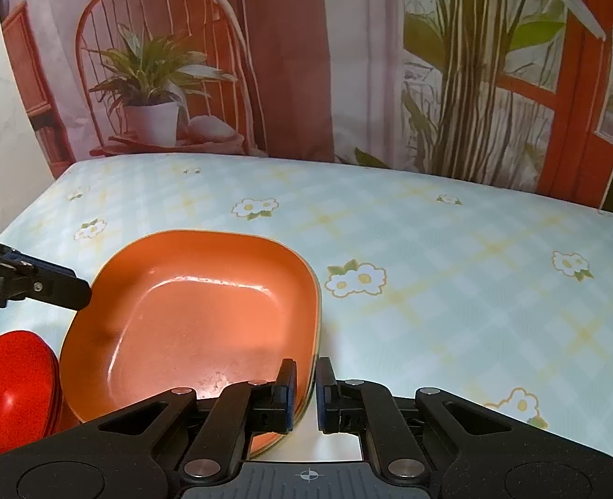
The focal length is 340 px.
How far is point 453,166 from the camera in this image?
411 millimetres

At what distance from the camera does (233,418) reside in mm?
69

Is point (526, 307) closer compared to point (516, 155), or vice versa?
point (526, 307)

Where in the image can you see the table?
[460,285]

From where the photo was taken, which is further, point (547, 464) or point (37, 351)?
point (37, 351)

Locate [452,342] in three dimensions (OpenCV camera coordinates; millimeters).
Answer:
(93, 57, 202)

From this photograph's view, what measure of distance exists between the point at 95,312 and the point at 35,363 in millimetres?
54

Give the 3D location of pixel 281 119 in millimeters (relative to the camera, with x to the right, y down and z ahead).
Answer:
(-35, -185, 470)

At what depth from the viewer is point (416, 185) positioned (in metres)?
0.35

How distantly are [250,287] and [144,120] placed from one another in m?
0.50

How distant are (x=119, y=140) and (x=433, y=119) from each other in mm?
572

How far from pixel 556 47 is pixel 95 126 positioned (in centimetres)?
78.6

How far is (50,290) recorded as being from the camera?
0.484ft

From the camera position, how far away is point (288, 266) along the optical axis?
0.622ft

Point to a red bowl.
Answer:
(5, 392)

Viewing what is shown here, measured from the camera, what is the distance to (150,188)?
0.40 metres

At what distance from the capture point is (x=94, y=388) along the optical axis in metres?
0.15

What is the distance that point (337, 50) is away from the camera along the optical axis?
373 millimetres

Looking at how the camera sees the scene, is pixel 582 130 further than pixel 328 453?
Yes
